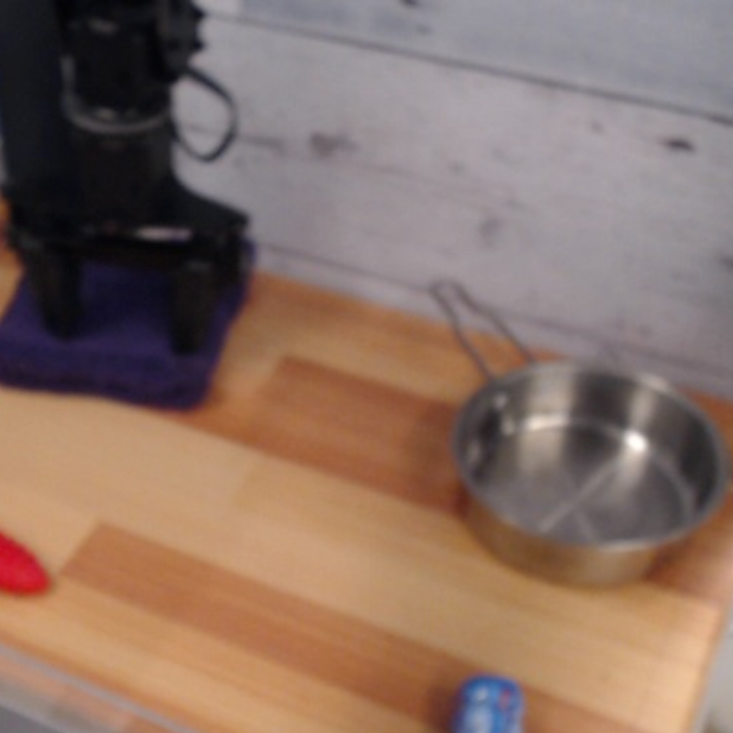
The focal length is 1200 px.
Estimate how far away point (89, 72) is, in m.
0.433
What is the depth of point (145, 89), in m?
0.433
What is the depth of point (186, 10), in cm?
43.1
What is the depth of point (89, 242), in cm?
49.2
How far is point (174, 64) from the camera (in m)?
0.433
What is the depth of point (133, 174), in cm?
45.9
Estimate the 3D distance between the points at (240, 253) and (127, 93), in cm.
8.4
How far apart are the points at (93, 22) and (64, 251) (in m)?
0.104
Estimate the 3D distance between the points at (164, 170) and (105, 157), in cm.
3.5
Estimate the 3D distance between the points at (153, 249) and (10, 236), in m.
0.060
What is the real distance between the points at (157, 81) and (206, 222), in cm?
5.7
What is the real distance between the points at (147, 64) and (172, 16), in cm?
1.9
